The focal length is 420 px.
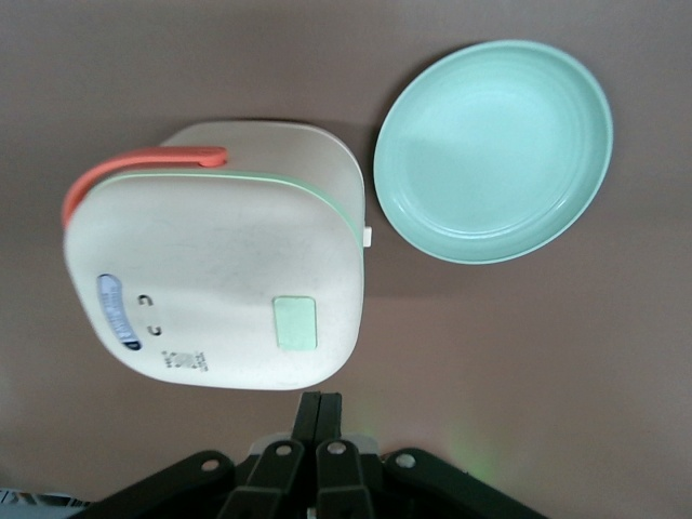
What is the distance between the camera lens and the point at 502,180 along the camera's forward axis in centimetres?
38.5

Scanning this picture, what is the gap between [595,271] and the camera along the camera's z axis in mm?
439

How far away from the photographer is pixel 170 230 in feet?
0.759

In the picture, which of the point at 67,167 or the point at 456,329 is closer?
the point at 67,167

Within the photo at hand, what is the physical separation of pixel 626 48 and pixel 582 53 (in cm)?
3.3

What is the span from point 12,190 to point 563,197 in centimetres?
55.3

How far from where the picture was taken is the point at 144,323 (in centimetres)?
26.7

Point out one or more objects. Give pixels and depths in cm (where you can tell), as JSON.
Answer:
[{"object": "oval blue-and-white label", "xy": [118, 311], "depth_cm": 26.2}, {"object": "coral-orange handle band", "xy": [151, 157]}, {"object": "button", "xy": [294, 323], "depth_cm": 25.8}]

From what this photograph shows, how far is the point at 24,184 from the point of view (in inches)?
16.76

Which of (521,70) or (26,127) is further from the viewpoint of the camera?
(26,127)

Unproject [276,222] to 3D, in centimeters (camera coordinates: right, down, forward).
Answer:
(-4.1, -2.1, 23.0)

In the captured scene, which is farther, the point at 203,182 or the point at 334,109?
the point at 334,109

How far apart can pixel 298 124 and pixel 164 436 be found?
0.560m

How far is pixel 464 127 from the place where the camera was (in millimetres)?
362

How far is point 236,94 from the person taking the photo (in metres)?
0.363

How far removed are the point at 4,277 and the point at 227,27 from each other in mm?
412

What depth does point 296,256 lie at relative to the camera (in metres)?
0.236

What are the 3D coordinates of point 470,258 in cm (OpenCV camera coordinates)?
(11.9, -0.1, 41.3)
